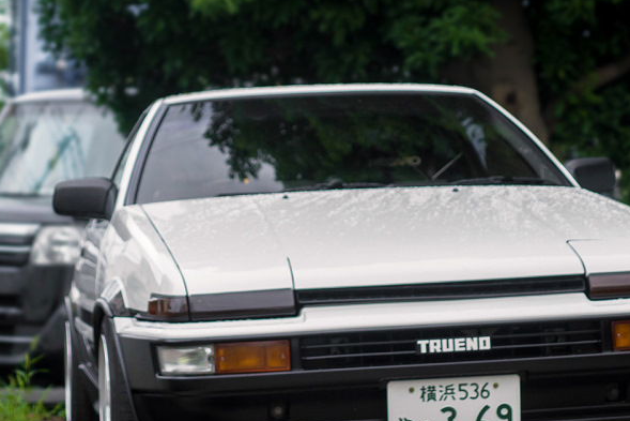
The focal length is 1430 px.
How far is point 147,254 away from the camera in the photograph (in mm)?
4630

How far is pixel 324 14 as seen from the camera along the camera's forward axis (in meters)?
10.2

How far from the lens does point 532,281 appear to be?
4456mm

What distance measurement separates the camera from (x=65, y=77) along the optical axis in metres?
16.3

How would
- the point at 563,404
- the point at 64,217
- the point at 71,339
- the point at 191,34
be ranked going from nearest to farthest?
the point at 563,404, the point at 71,339, the point at 64,217, the point at 191,34

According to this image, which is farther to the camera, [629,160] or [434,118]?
[629,160]

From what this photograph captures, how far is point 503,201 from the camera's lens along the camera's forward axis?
509 cm

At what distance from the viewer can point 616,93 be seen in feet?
37.8

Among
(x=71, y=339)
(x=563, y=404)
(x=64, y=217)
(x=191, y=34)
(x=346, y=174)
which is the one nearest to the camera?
(x=563, y=404)

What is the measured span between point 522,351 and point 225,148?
66.0 inches

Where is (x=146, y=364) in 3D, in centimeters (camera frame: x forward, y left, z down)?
(438, 52, 48)

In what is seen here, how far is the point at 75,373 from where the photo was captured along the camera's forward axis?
21.4 ft

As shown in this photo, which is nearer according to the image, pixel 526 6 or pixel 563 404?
pixel 563 404

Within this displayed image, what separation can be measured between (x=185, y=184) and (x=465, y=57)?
517 centimetres

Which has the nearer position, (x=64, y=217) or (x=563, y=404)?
(x=563, y=404)

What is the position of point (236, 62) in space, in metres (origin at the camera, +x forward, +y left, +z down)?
(10.59, 0.58, -1.09)

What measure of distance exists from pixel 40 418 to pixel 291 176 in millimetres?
2730

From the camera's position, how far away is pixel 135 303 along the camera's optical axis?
15.0 feet

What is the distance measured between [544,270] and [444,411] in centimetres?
54

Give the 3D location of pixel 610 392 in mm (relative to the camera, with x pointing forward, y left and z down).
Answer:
(4566, -941, 580)

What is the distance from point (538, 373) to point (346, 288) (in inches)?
25.8

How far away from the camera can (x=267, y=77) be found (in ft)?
38.0

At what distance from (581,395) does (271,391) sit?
1.00m
